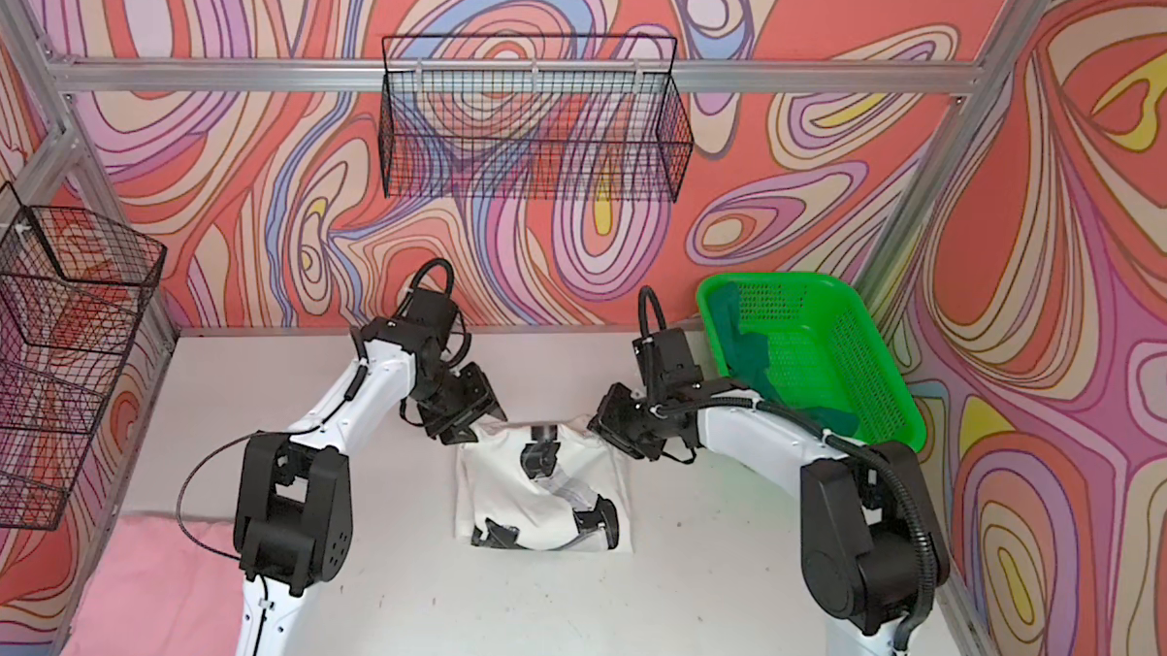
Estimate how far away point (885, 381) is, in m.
1.069
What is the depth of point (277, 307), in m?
1.250
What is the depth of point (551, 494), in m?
0.999
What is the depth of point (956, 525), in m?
1.003
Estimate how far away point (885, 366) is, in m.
1.083
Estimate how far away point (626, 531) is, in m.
0.951
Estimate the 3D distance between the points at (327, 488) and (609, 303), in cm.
76.2
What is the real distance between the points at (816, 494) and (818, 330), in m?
0.765
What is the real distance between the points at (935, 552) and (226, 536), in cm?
59.5
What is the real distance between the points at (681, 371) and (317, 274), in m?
0.653
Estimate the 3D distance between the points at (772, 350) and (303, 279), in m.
0.809
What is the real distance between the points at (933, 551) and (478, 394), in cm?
52.6
